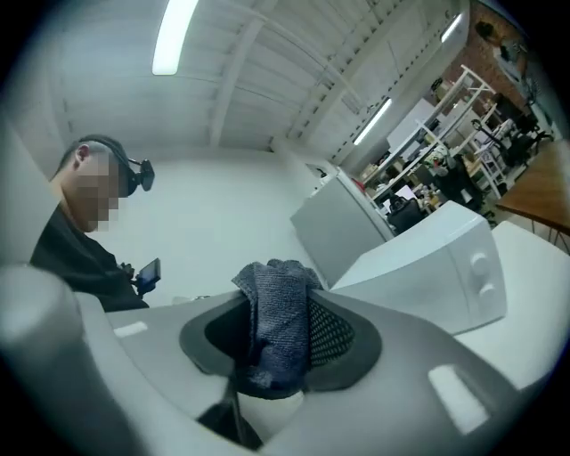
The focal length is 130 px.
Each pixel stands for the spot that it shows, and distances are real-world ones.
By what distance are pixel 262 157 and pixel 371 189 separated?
7.737 feet

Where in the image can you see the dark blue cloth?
(278,312)

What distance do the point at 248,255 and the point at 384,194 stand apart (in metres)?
2.972

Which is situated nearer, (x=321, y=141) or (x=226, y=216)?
(x=226, y=216)

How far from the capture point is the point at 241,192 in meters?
1.124

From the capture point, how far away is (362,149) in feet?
8.855

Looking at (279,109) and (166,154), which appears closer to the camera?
(166,154)

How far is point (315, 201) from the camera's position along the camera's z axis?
0.898 metres

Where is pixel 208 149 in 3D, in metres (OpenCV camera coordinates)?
(-0.827, -0.832, 1.239)

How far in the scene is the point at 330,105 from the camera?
1473mm

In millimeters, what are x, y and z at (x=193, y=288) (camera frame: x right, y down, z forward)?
(-491, 338, 607)

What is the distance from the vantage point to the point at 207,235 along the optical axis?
80.1 cm

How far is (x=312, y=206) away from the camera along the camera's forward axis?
0.920 metres

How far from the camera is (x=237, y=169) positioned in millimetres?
1261

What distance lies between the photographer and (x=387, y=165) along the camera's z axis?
2.246 m

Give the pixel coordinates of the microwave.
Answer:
(435,266)

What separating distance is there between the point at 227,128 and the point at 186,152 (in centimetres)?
55.9

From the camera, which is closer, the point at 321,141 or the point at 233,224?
the point at 233,224

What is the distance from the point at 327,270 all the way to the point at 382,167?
259.5cm
